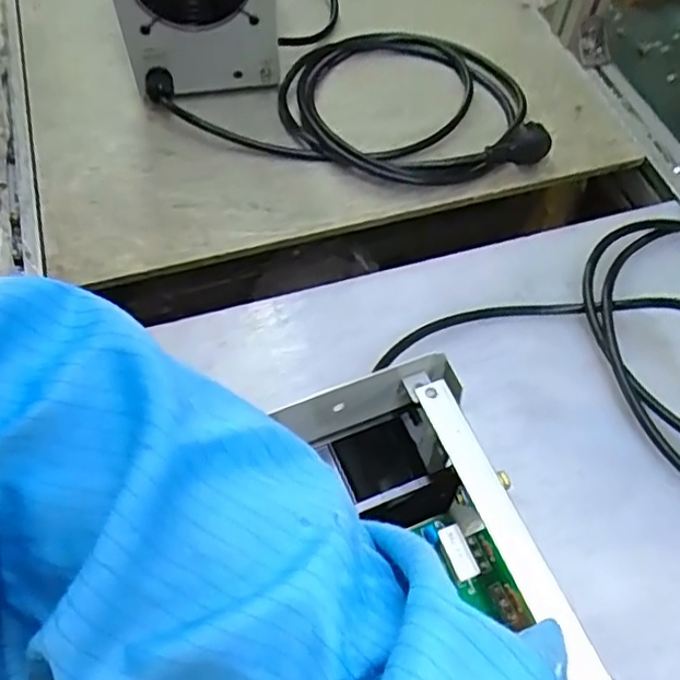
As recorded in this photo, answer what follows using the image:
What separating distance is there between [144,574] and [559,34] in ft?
2.577

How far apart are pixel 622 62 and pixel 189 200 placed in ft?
1.659

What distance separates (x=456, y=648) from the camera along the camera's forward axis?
0.493ft

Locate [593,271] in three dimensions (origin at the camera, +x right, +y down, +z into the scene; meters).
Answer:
(0.219, -0.059, 0.580)

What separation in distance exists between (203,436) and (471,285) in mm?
450

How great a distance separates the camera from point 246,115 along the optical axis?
728mm

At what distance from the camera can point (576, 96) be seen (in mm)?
719

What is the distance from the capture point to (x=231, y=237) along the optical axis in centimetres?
61.5

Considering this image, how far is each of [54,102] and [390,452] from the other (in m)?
0.619

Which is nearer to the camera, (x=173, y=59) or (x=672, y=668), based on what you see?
(x=672, y=668)

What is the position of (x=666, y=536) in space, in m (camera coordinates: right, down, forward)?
(0.236, 0.142, 0.485)

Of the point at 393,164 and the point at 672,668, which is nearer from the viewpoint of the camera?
the point at 672,668

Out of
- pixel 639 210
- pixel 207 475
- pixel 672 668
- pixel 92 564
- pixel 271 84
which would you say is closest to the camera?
pixel 92 564

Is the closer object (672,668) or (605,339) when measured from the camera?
(672,668)

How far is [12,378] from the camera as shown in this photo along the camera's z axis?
0.590 feet

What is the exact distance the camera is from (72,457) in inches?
6.94

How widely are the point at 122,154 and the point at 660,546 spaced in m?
0.605

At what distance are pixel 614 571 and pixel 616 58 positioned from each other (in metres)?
0.566

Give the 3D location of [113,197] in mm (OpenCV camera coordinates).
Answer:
(-225, -142, 666)

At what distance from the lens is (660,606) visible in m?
0.462

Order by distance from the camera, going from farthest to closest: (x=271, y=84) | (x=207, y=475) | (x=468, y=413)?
(x=271, y=84), (x=468, y=413), (x=207, y=475)

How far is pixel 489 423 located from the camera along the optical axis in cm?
52.8

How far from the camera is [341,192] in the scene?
636mm
